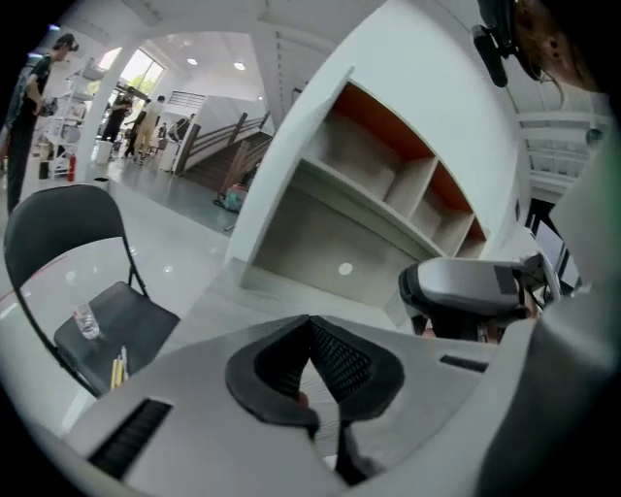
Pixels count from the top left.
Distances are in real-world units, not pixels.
The straight-line distance between the spot at 287,122 and the spot at 189,209 is 193.9 centimeters.
The range from the camera to the spot at 225,281 is 32.8 centimeters.
The estimated distance from the spot at 200,165 to the spot at 375,212 is 434.2 centimeters.
Of the spot at 200,165 and the spot at 391,265, the camera is farther from the spot at 200,165.
As far as I can tell, the spot at 189,209 is 157.0 centimeters from the camera.
The distance between the lens and the spot at 287,122 is 33.3 centimeters.
Given the spot at 375,212 and the spot at 193,324, the farther one from the lens is the spot at 375,212.
The segment joining the spot at 225,281 and the spot at 193,324 has a length of 14.4 centimeters.
